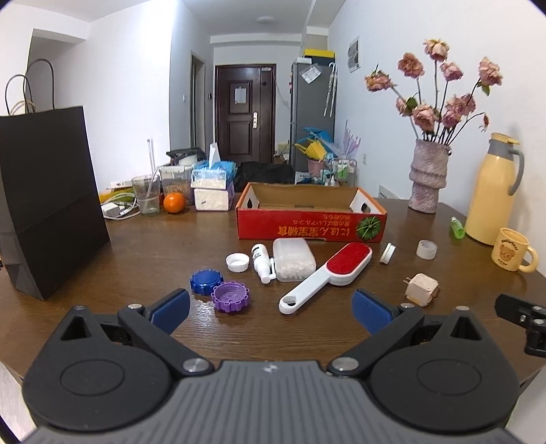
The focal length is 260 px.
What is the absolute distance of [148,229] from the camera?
1.965 feet

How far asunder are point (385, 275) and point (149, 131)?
300.6 centimetres

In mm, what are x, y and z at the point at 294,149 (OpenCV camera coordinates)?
(301, -1028, 3234)

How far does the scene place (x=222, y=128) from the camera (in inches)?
184.48

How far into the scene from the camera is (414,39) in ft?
3.244

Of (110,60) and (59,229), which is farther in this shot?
(110,60)

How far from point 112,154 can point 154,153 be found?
2.098 feet

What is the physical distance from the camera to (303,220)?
52.9 centimetres

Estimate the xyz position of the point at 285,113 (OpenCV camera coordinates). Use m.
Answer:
(0.265, -2.207, 4.571)

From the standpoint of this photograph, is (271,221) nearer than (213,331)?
No

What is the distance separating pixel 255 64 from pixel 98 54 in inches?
114.55

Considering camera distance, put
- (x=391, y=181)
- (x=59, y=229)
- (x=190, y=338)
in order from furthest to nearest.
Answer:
1. (x=391, y=181)
2. (x=59, y=229)
3. (x=190, y=338)

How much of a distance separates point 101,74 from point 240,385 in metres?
3.655

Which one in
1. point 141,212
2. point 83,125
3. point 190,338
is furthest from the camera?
point 141,212

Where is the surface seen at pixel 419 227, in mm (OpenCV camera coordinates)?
(417, -2, 637)

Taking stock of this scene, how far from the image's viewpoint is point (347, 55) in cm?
212.7

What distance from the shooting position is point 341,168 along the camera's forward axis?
2122 mm

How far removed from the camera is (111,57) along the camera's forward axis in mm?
2175

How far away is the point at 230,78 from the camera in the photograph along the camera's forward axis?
4.277 metres

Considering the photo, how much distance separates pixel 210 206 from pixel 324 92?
2.867 m

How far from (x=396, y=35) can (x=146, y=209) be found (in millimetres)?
1764

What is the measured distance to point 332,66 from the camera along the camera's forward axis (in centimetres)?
273.6

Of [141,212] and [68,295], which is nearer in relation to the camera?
[68,295]
